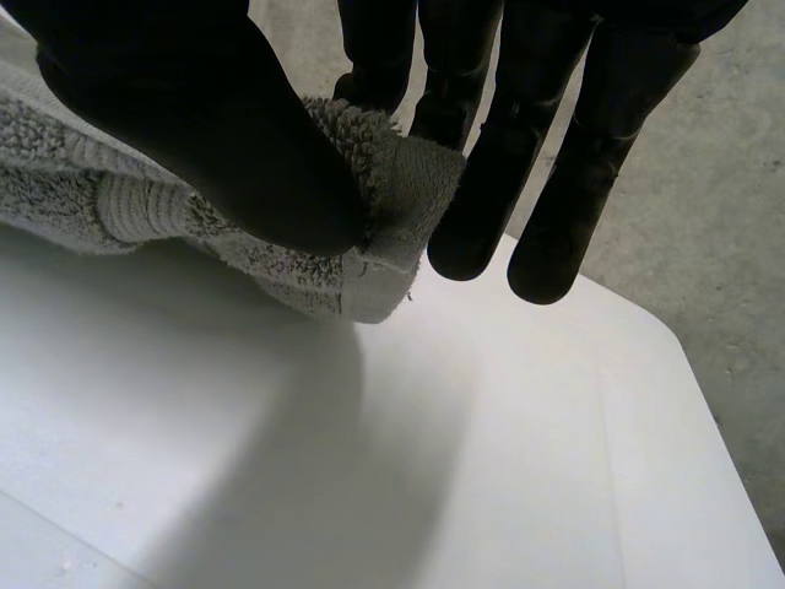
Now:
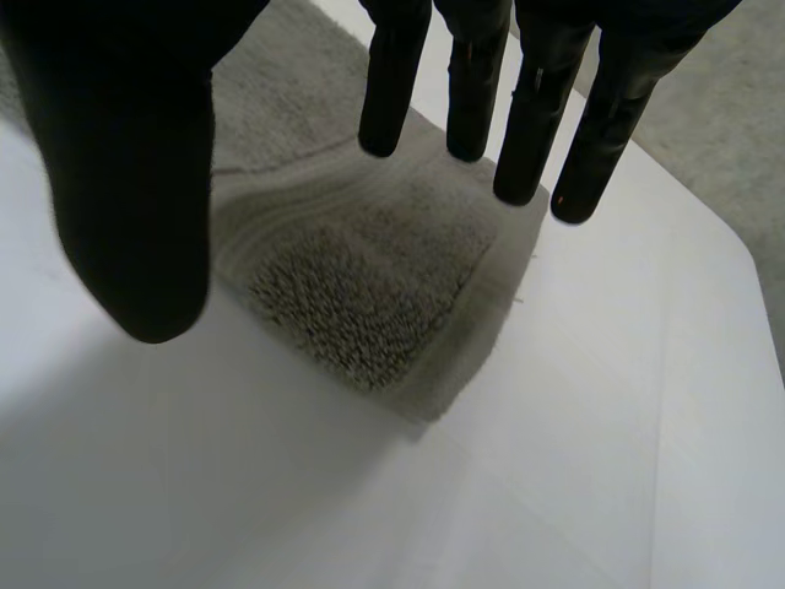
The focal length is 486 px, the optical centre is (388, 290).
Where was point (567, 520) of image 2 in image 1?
out of view
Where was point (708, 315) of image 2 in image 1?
[648, 428]
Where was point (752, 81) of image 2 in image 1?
[623, 188]
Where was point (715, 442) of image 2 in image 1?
out of view
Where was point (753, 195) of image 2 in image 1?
[659, 280]
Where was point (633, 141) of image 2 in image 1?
hidden
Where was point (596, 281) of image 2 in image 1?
[530, 439]
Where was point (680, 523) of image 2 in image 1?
out of view
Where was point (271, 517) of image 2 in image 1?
out of view
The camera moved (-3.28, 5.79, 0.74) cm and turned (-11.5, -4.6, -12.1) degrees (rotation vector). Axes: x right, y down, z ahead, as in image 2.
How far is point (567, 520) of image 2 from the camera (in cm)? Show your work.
In image 1: out of view, so can't triangulate
Estimated depth ~ 18.2 cm
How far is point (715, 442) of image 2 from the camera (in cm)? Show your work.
In image 1: out of view, so can't triangulate
Estimated depth ~ 27.3 cm
